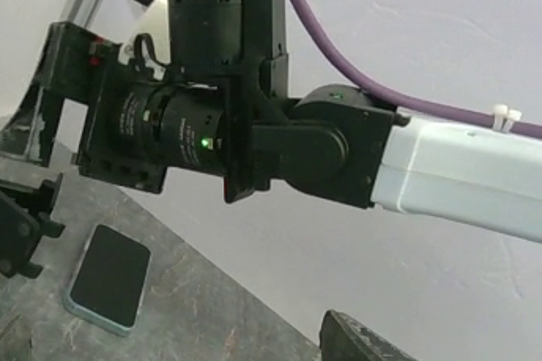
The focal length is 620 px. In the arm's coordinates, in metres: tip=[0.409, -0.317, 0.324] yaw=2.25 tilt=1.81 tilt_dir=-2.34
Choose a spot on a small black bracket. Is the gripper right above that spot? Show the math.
Small black bracket: at (0, 216)
Going straight down, the gripper lands: below the image
Offset right in the image ≈ -0.061 m
Offset up in the image ≈ 0.355 m
Image right, in the arm's axes = (cos(yaw), sin(yaw)) = (cos(2.25), sin(2.25)) = (-0.628, 0.778)
Image up, in the arm's axes = (-sin(yaw), cos(yaw)) = (-0.778, -0.628)
Move = offset right × image right + offset up × image up = -0.061 × (-0.628, 0.778) + 0.355 × (-0.778, -0.628) = (-0.238, -0.270) m
Goal = tip + move = (0.409, -0.317) + (-0.238, -0.270) = (0.171, -0.587) m
Length of the move = √((-0.238)² + (-0.270)²) = 0.360 m
Lined up (within 0.02 m)? 0.360 ≥ 0.02, so no
